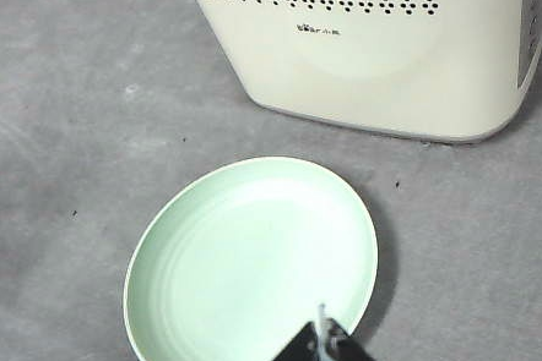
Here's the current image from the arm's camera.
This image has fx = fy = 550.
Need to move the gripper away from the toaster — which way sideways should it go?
left
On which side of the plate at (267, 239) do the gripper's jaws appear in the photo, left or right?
right
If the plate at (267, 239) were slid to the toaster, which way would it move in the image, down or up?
up
